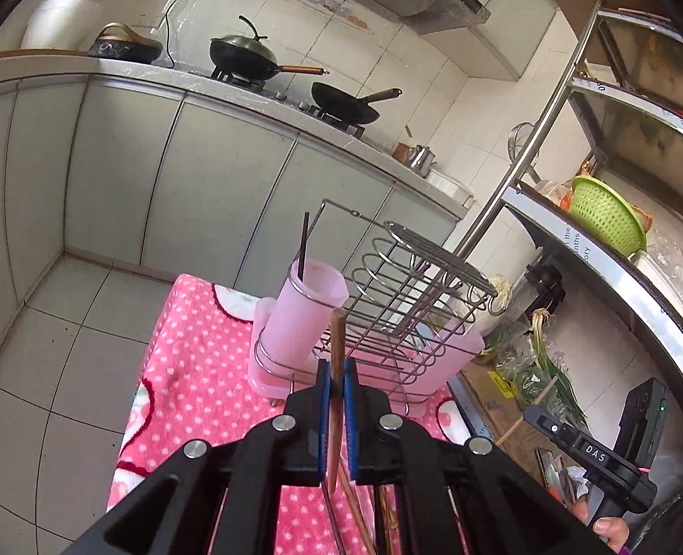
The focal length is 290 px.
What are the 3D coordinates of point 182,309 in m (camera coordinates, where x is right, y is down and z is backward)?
(-0.214, 0.041, -0.342)

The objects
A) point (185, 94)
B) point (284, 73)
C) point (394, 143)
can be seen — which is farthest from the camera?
point (394, 143)

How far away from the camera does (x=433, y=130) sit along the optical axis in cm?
147.8

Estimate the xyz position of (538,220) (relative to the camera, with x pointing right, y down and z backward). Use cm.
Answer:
(41.0, -12.5, -48.8)

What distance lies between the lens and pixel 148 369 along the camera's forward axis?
10.08 inches

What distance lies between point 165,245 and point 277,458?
105.4cm

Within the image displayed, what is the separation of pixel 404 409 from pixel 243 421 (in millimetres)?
222

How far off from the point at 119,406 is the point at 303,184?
0.891m

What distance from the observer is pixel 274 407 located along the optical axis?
0.315m

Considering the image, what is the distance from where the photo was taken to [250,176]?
860 millimetres

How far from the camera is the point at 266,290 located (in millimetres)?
1150

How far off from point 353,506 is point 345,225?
939mm

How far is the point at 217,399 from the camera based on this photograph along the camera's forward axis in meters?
0.280

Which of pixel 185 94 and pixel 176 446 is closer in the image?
pixel 176 446

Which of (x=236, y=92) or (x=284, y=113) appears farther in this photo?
(x=284, y=113)

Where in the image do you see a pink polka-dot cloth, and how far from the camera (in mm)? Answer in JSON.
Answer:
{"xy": [191, 352], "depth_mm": 305}

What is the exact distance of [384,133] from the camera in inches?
56.14

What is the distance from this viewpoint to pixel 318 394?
0.093 metres
